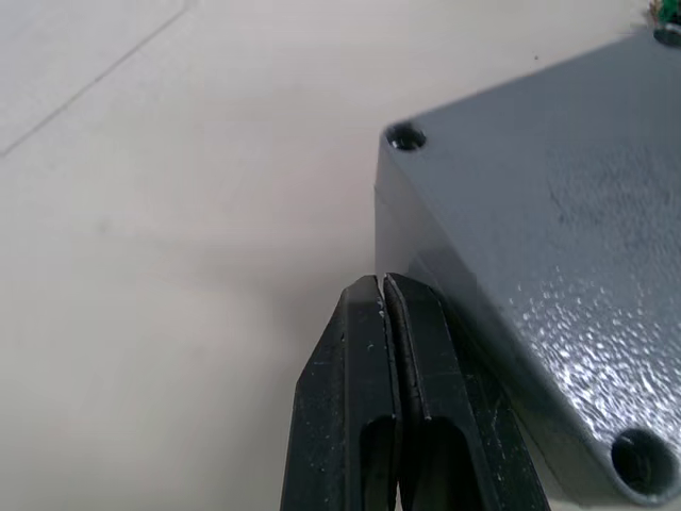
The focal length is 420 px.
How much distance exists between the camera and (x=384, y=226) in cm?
9.4

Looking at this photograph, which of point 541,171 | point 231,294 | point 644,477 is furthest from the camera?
point 231,294

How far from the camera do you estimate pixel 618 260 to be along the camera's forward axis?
67 millimetres

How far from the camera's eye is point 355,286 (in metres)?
0.083

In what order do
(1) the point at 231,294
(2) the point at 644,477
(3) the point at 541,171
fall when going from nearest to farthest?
(2) the point at 644,477, (3) the point at 541,171, (1) the point at 231,294

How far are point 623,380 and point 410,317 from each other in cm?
3.2

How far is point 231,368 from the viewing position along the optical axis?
111 millimetres

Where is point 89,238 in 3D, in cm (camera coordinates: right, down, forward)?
(-8.4, -0.5, 13.9)

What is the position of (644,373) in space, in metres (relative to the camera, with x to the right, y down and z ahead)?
(0.044, 0.018, 0.060)

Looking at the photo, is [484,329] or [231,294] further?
[231,294]

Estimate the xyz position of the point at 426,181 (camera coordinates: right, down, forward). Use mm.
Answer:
(16, -13, 77)

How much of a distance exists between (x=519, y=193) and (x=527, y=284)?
0.018 m

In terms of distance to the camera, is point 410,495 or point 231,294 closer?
point 410,495

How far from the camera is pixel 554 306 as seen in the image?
65 millimetres

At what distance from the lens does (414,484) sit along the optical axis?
0.062 meters

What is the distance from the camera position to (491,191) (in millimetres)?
76

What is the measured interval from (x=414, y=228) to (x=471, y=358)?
0.026 metres

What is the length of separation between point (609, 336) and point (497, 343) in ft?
0.054

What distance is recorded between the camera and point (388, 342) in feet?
0.223

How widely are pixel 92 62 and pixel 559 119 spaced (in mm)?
203

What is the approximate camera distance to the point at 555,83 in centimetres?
8.8

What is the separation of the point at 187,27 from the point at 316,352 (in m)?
0.198

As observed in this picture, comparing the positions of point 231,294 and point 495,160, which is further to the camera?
point 231,294
